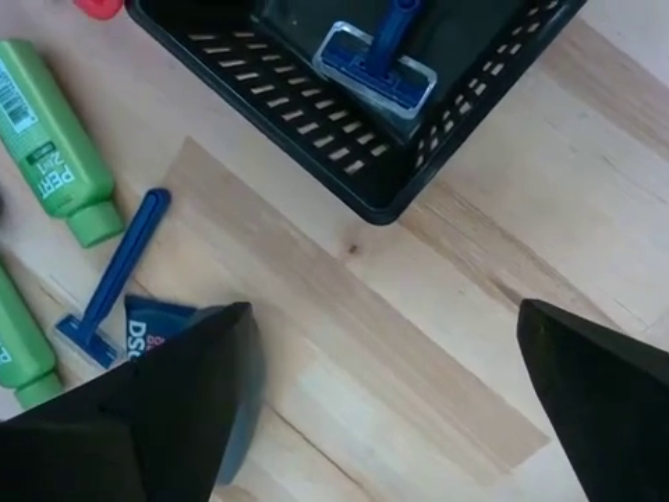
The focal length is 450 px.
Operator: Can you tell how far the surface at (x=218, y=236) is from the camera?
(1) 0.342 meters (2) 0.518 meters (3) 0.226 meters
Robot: (3)
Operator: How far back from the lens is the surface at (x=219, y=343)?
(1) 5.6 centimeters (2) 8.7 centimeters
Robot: (2)
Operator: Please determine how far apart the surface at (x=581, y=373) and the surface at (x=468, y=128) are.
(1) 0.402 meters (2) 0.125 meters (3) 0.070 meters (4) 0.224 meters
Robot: (3)
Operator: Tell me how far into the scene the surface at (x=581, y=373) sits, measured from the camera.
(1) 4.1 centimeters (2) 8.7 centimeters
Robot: (2)
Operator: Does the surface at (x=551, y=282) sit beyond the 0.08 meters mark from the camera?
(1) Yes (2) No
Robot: (1)
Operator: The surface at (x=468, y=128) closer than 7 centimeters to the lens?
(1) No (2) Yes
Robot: (1)
